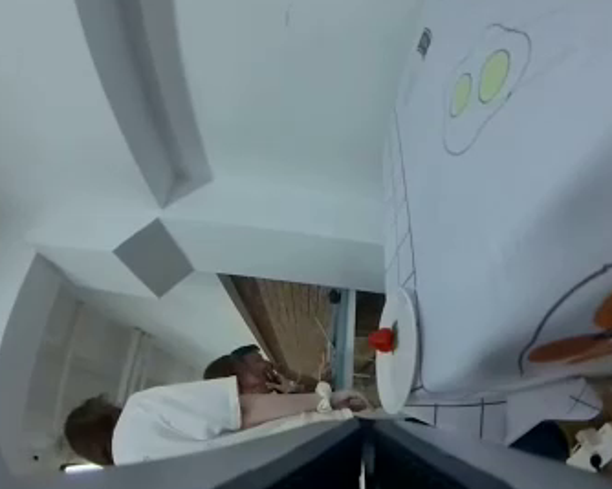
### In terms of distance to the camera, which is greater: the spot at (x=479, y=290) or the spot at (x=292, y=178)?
spot at (x=292, y=178)

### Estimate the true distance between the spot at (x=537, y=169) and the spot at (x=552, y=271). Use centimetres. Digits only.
4.9

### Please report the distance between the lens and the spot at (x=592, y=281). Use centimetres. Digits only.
5.8

